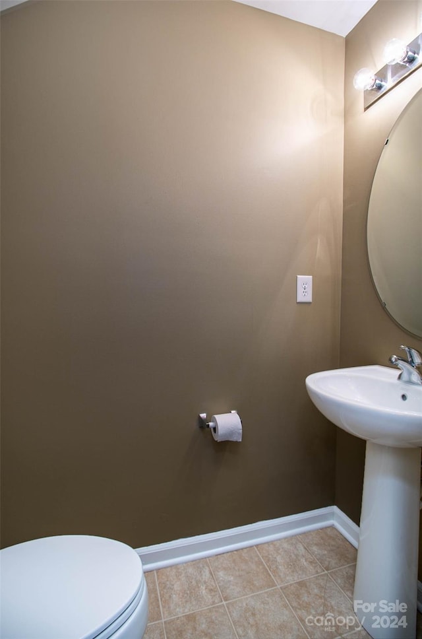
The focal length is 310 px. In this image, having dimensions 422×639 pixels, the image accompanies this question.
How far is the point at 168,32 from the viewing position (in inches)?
48.9

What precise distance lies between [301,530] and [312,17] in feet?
7.79

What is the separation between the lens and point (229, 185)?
1.35 metres

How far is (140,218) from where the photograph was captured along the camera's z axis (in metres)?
1.24

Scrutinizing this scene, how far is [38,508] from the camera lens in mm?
1195

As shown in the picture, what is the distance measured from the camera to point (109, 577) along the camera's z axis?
768 millimetres

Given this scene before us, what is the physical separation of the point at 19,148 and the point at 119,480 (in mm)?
1309

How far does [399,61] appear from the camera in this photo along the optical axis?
1.14 metres

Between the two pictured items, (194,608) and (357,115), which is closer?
(194,608)

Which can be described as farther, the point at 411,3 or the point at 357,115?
the point at 357,115

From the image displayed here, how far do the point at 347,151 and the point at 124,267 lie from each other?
118 centimetres

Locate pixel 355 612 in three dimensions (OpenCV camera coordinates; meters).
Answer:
(0.51, 1.04, 1.12)

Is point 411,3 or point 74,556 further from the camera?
point 411,3

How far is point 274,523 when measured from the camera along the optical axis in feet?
4.91

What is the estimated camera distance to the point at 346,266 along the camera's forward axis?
1.51 m

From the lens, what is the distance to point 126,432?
1273mm

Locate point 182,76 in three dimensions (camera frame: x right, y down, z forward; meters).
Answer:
(-0.11, -0.98, 1.27)

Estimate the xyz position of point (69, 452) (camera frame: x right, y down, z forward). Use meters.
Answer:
(-0.55, 0.51, 1.21)

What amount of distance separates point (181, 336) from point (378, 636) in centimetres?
121

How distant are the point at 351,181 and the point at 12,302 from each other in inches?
60.3

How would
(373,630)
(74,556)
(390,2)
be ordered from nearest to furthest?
1. (74,556)
2. (373,630)
3. (390,2)

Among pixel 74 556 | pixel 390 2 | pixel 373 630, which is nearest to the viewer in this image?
pixel 74 556

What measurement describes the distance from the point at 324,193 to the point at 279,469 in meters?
1.33
